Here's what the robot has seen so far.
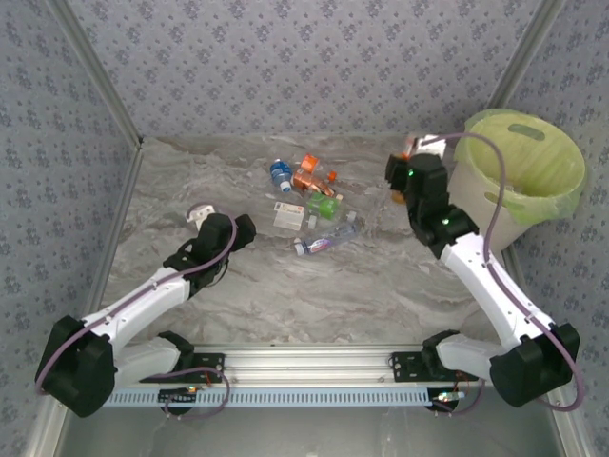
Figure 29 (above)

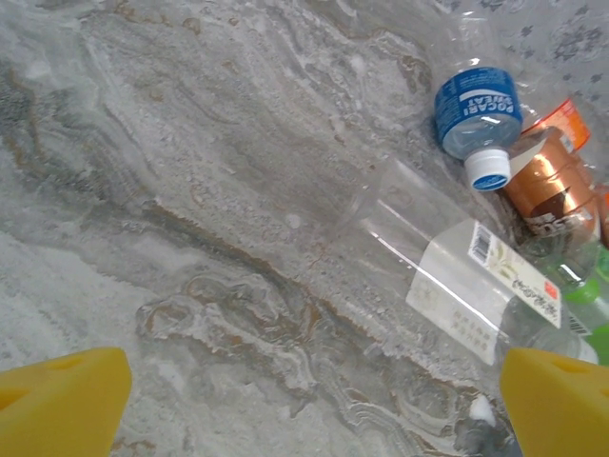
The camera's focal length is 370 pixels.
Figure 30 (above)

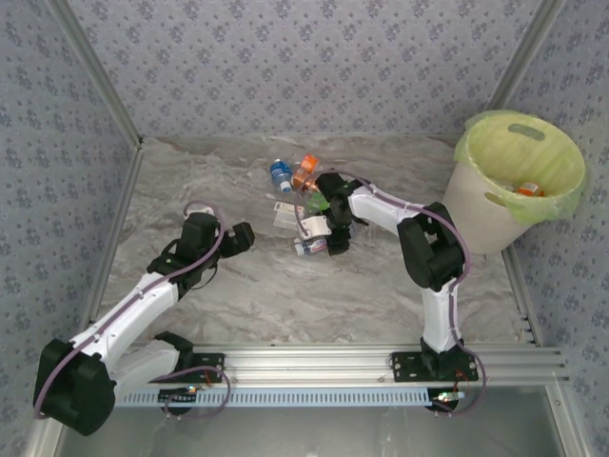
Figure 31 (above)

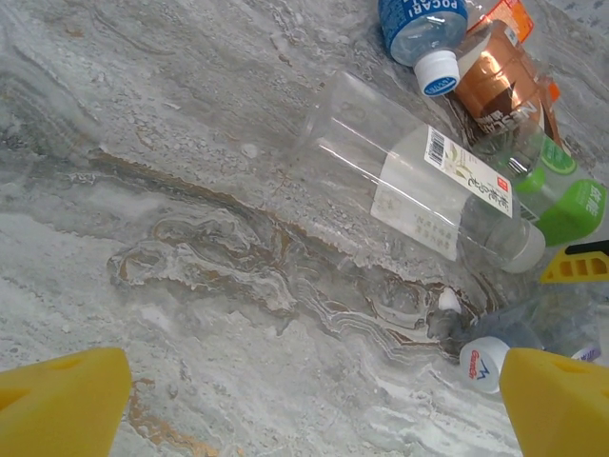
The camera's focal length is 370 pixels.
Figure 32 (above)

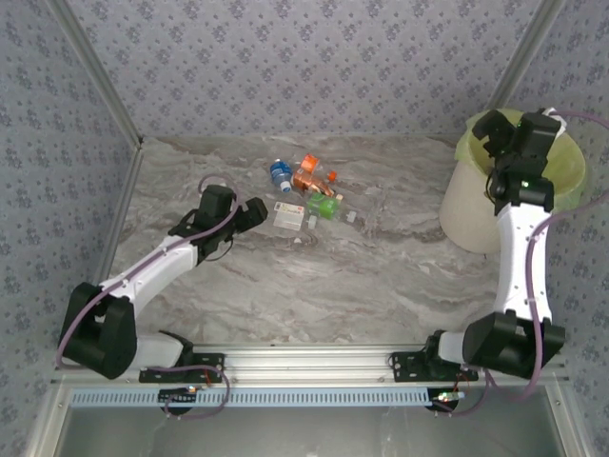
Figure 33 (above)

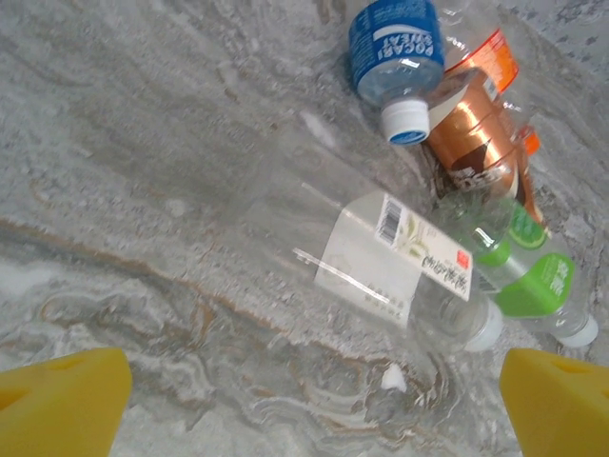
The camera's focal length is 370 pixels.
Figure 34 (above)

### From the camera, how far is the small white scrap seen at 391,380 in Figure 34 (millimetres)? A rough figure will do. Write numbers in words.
two hundred fifty millimetres

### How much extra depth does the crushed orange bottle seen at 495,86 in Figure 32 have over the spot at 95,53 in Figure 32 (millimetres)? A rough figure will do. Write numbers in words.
seventy-six millimetres

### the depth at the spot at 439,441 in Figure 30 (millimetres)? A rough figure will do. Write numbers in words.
two hundred twenty-nine millimetres

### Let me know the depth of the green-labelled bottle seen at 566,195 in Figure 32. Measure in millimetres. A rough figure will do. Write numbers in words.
two hundred seventy-eight millimetres

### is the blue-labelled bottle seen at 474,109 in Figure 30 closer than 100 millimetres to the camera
no

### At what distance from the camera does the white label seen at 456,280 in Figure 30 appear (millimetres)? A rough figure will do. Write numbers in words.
two hundred seventy-seven millimetres

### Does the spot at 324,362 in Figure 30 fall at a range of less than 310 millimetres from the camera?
yes

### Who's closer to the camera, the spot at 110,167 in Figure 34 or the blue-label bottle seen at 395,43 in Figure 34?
the spot at 110,167 in Figure 34

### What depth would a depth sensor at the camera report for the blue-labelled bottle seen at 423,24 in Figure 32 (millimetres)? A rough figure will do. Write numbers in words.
two hundred seventy-five millimetres

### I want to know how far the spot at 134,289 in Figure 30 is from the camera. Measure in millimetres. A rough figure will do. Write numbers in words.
one hundred ninety-seven millimetres

